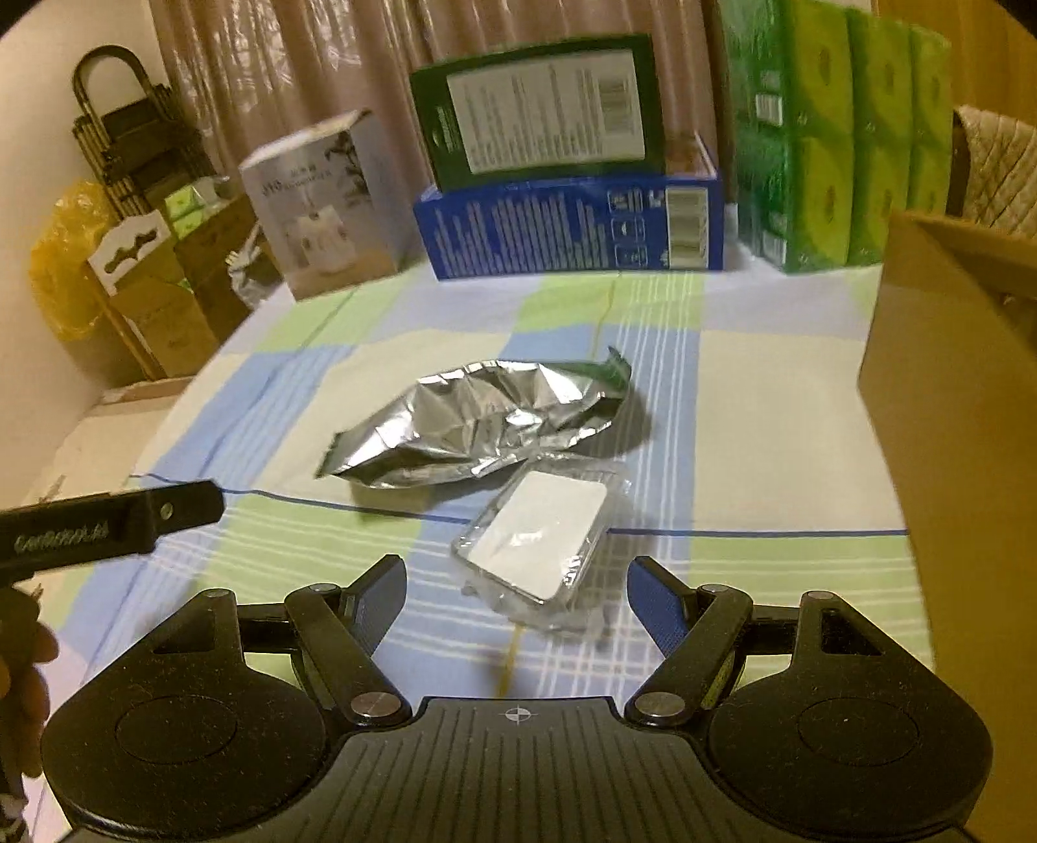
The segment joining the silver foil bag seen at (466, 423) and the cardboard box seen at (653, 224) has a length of 248 mm.
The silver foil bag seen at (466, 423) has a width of 62 mm.
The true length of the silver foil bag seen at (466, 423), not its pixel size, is 181 mm.
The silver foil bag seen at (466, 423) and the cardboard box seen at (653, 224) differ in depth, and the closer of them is the silver foil bag.
